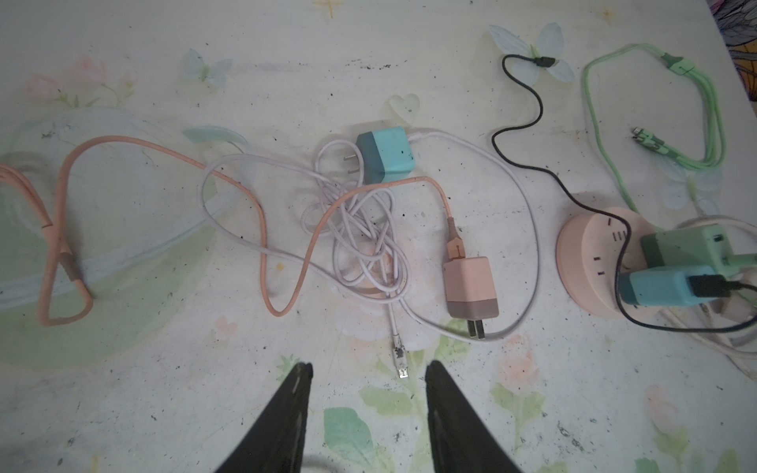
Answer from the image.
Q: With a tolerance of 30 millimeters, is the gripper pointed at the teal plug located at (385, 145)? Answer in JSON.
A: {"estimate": false}
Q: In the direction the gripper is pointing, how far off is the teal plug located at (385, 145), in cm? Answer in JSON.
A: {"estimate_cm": 18.2}
